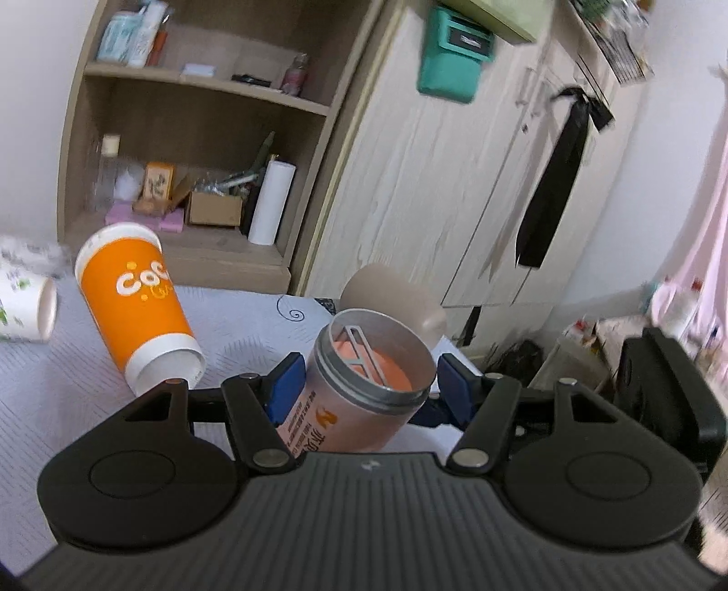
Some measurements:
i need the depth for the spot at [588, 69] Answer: 690 millimeters
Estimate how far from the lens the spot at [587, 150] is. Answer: 869 millimeters
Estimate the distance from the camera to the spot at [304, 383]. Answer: 141 millimeters
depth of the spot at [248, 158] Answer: 780 millimeters
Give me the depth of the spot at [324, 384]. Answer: 137 millimeters
